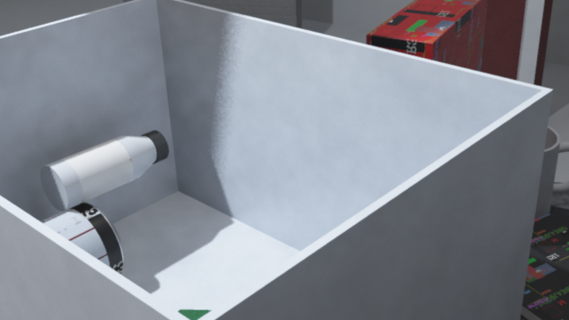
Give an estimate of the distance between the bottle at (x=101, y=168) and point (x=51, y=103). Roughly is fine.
8 centimeters
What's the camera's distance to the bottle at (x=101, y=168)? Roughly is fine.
63 centimeters
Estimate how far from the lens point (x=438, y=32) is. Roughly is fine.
60 centimeters
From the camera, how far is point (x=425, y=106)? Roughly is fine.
52 centimeters
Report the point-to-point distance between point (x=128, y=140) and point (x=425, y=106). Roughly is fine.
28 centimeters
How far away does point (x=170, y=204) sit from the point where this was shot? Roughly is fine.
77 centimeters
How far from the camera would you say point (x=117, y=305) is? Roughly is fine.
30 centimeters
